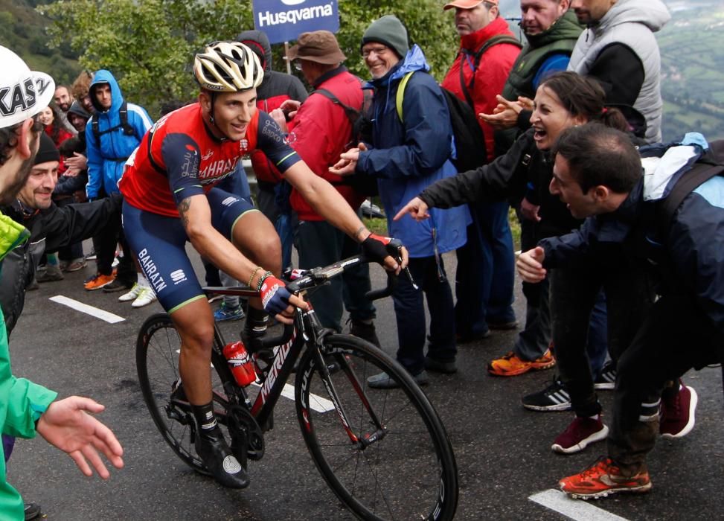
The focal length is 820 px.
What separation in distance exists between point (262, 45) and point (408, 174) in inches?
83.9

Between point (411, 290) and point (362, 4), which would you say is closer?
point (411, 290)

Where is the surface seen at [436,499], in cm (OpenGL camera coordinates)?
(33, -105, -359)

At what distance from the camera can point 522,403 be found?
462 centimetres

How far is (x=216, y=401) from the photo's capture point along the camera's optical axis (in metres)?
4.08

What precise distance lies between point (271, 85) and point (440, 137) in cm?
192

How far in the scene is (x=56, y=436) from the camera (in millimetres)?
2160

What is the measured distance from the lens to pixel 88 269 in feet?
31.4

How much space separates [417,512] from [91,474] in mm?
1744

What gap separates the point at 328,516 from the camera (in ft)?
12.3

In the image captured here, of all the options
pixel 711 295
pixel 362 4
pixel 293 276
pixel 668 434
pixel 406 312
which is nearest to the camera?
pixel 711 295

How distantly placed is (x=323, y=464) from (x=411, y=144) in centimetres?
201

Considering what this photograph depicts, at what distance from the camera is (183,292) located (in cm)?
377

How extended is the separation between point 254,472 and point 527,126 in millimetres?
2421

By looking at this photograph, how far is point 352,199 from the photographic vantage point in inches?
215

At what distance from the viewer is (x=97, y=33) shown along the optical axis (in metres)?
16.0

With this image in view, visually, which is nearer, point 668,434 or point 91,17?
point 668,434

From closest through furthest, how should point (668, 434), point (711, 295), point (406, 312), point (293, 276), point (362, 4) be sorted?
point (711, 295) < point (293, 276) < point (668, 434) < point (406, 312) < point (362, 4)

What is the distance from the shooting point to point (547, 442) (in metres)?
4.21

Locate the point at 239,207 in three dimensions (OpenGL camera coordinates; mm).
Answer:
(-617, 267, -4109)

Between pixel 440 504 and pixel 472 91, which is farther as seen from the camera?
pixel 472 91

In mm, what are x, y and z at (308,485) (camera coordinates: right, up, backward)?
(-265, -1112, -4039)

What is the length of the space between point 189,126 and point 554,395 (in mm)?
2459
